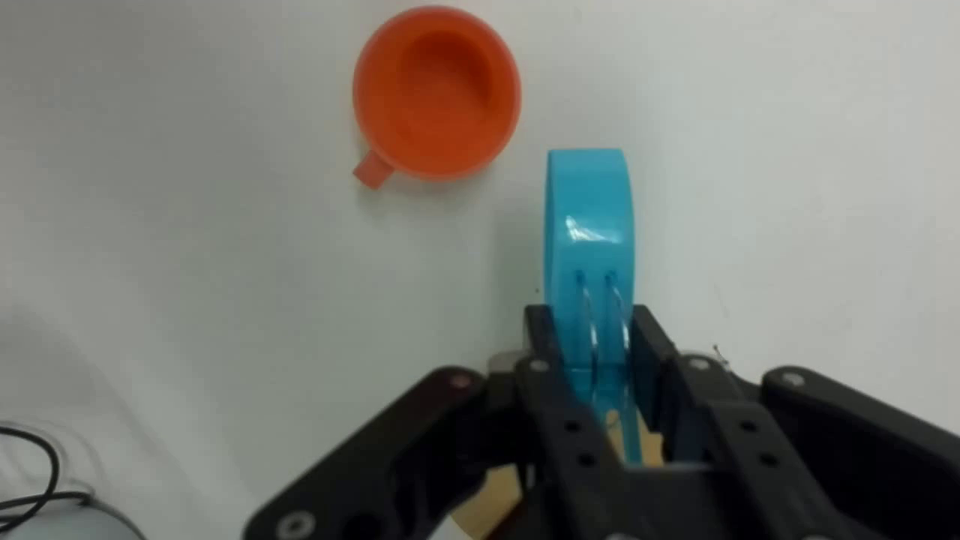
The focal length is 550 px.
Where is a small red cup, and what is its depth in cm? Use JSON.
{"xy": [442, 93], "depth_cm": 21.9}
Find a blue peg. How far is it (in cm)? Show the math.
Position in the image: (589, 198)
Edges: (551, 308), (631, 305)
Apparent size = √((631 − 551)² + (308 − 305)²) = 80 px
Real size ≈ 2.3 cm
Distance = focal length × real size ÷ apparent size = 550 × 2.3 ÷ 80 = 15.8 cm
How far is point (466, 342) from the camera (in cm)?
28.4
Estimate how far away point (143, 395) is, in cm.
29.8
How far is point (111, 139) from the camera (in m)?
0.234
